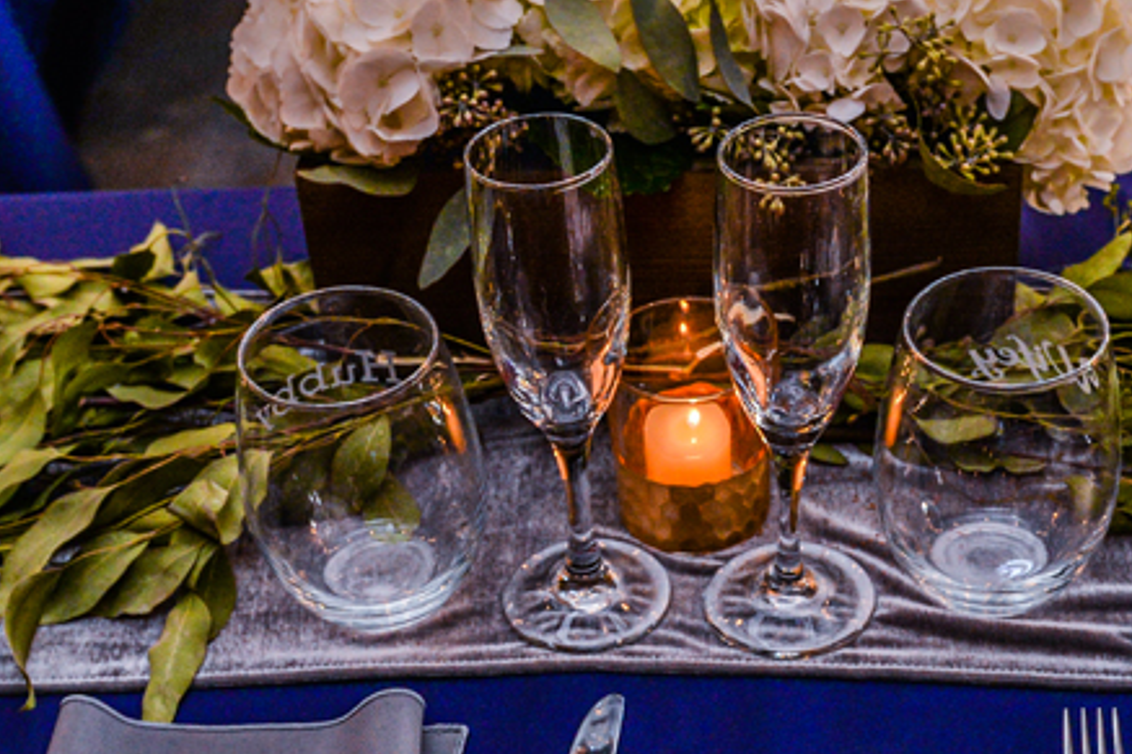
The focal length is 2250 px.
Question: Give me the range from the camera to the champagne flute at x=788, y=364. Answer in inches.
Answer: 34.8in

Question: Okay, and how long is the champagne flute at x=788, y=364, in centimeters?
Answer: 21.1cm

